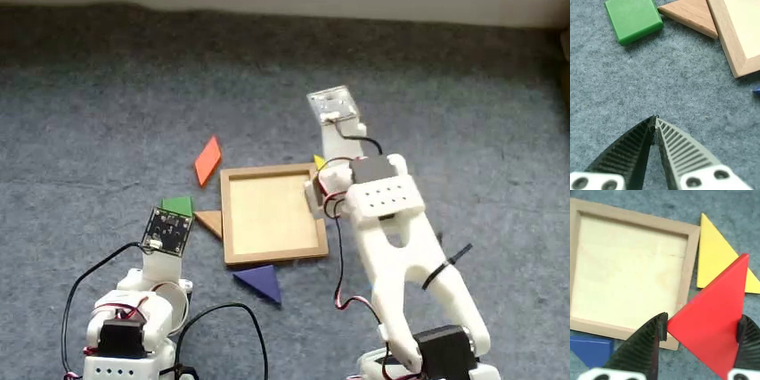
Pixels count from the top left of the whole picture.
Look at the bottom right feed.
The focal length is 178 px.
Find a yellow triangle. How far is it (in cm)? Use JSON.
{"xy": [712, 261], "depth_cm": 16.7}
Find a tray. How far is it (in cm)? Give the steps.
Location: (691, 265)
Edges: (609, 337), (634, 211)
Size in the image = √((634 - 609)² + (337 - 211)²) = 128 px
Physical size ≈ 12.0 cm
Distance = focal length · physical size / size in the image = 178 · 12.0 / 128 = 16.7 cm
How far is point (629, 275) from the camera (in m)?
0.173
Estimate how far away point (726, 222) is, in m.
0.172
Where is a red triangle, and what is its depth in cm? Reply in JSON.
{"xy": [715, 321], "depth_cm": 11.7}
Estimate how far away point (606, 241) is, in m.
0.170
